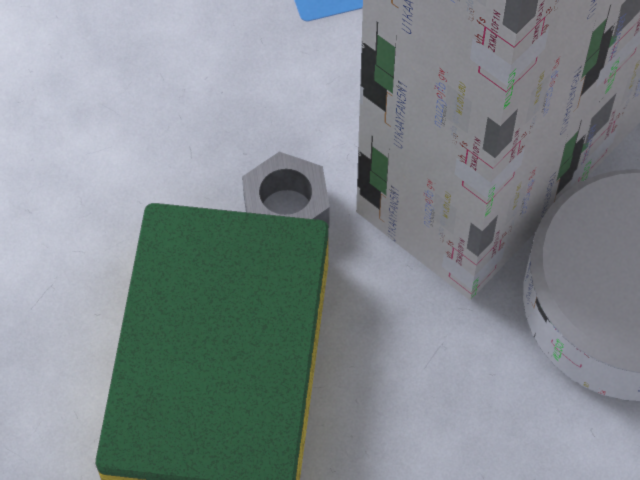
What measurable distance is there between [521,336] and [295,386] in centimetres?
9.8

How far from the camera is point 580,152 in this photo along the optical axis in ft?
2.067

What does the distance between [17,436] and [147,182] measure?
0.117m

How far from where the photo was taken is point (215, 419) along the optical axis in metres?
0.583

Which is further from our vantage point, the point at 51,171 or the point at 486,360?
the point at 51,171

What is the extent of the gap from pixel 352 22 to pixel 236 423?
7.98 inches

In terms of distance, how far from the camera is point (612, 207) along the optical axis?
61.9 centimetres

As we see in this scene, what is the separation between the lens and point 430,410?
2.028 ft

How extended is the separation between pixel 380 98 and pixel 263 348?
0.100 metres

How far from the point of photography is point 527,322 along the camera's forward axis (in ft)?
2.083

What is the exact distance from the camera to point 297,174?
0.650 metres

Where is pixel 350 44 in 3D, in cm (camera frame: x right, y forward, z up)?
(1.3, 69.7, 8.3)

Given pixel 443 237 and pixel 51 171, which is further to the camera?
pixel 51 171

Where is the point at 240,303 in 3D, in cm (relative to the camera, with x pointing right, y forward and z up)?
(-2.9, 60.4, -2.3)

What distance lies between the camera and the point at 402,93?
0.559 metres

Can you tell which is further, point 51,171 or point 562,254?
point 51,171

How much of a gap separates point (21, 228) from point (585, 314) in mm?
225

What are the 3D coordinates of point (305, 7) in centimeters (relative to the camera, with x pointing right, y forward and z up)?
(-0.6, 70.5, 9.9)

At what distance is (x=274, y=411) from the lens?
0.584 metres

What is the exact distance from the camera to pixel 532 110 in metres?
0.544

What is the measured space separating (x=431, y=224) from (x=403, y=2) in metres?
0.122
